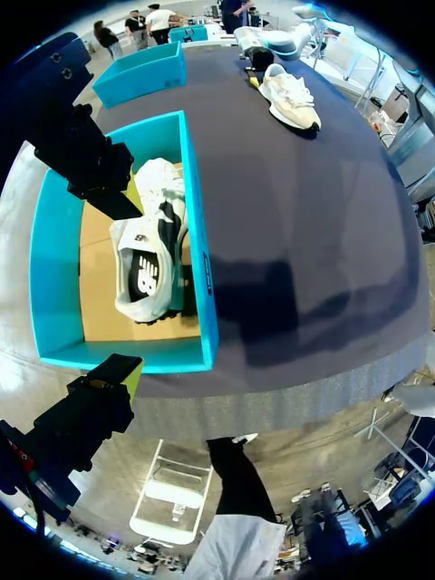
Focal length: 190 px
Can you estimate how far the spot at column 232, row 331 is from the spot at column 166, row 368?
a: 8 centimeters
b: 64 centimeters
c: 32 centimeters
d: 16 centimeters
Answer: d
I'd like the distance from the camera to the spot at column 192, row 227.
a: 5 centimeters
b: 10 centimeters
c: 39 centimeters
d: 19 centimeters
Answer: d
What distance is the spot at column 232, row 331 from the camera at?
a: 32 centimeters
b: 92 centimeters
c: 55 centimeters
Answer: a
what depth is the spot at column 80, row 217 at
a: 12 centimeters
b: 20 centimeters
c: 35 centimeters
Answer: c
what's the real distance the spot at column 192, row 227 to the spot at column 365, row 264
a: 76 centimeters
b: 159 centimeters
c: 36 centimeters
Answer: c
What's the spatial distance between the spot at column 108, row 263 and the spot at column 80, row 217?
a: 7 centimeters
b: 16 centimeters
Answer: b
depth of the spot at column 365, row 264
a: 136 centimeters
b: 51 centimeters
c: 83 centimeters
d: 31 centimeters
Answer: d
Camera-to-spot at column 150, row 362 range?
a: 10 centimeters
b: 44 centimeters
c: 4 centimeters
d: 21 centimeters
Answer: d
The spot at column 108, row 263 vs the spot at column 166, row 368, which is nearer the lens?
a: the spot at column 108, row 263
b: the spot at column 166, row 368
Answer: b
